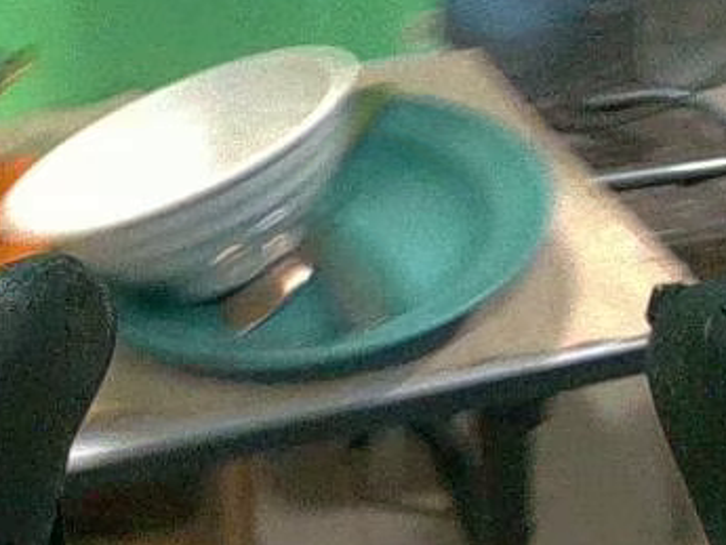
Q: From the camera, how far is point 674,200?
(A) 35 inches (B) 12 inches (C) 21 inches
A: A
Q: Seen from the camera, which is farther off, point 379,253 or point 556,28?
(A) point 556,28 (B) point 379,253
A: A
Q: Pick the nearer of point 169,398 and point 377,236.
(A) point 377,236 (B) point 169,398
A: B
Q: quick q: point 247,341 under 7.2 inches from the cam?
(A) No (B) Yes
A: A
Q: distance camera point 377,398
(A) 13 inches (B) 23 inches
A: A
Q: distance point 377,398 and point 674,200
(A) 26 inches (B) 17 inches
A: A
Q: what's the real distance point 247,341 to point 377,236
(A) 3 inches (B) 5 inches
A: A
